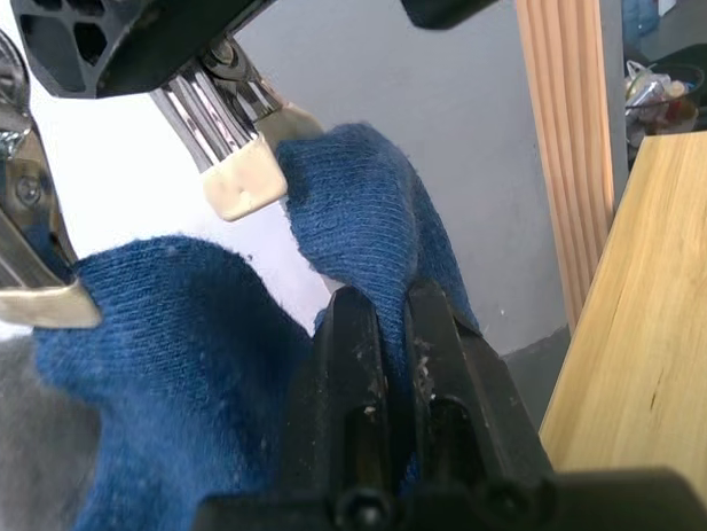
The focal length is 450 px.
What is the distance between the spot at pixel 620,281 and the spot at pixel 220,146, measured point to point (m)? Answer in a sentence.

As the crow flies, the spot at pixel 620,281 to the spot at pixel 220,146 is 0.250 metres.

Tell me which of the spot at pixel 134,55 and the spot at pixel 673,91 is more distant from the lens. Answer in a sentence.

Checking the spot at pixel 134,55 against the spot at pixel 673,91, the farther from the camera turns out to be the spot at pixel 673,91.

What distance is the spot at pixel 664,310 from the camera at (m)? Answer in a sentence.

The range from the camera to the spot at pixel 664,310 is 0.233 metres.

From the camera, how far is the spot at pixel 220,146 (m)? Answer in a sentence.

Looking through the camera, the spot at pixel 220,146 is about 0.088 metres away.

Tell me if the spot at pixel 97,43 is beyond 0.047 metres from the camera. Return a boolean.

true

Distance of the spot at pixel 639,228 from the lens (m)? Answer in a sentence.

The spot at pixel 639,228 has a depth from the camera of 0.287 metres.

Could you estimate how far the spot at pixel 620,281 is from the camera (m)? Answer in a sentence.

The camera's distance to the spot at pixel 620,281 comes out to 0.259 metres.

